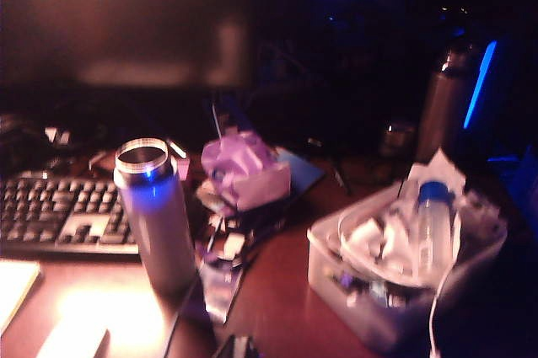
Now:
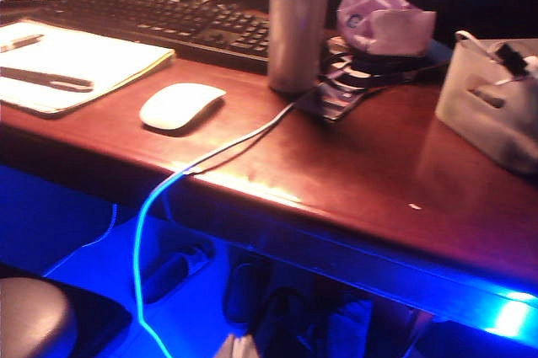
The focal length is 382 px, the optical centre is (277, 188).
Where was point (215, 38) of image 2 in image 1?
[82, 233]
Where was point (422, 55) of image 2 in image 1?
[288, 194]
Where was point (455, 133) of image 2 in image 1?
[328, 305]
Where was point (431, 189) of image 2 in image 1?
out of view
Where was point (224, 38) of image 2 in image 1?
[91, 229]
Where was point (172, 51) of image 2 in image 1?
[38, 266]
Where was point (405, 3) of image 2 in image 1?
[260, 165]
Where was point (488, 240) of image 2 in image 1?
out of view
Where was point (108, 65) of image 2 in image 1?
out of view
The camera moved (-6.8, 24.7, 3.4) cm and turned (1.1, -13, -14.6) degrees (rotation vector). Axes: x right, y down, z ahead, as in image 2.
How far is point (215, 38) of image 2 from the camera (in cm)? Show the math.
Match in image 1: (82, 233)
Lens distortion: small
Without the rotation = (82, 233) rotated by (-1.1, 13, 14.6) degrees = (175, 200)
Disparity in y = 200 - 38 = 162 px
Pixels from centre = 200 - 188 = 12 px
Depth = (focal length * move down - pixels from centre * move ahead) / disparity = (382 * 24.7 - 12 * 3.4) / 162 = (9435.4 - 40.8) / 162 = 9394.6 / 162 = 58.0 cm
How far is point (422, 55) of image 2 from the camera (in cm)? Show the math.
Match in image 1: (288, 194)
Lens distortion: small
Without the rotation = (288, 194) rotated by (-1.1, 13, 14.6) degrees = (373, 216)
Disparity in y = 216 - 55 = 161 px
Pixels from centre = 216 - 188 = 28 px
Depth = (focal length * move down - pixels from centre * move ahead) / disparity = (382 * 24.7 - 28 * 3.4) / 161 = (9435.4 - 95.2) / 161 = 9340.2 / 161 = 58.0 cm
